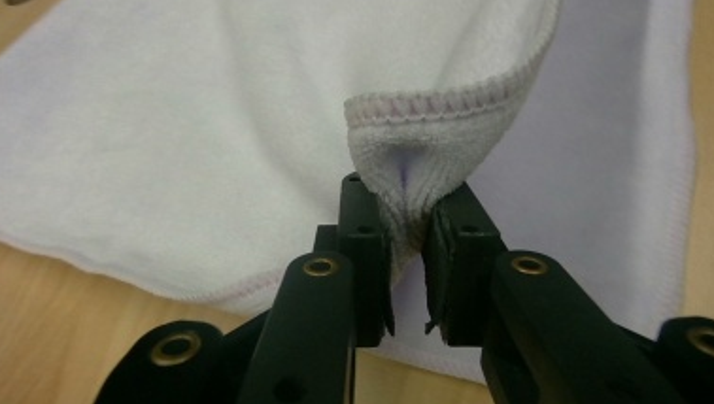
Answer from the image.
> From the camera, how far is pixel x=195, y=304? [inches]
around 6.9 in
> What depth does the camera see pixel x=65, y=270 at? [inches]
around 8.1 in
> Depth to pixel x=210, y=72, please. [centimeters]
around 23.4 cm
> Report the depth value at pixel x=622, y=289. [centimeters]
around 13.9 cm
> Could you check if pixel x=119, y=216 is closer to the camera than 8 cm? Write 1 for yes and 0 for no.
0
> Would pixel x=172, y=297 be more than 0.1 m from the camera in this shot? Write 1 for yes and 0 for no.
1
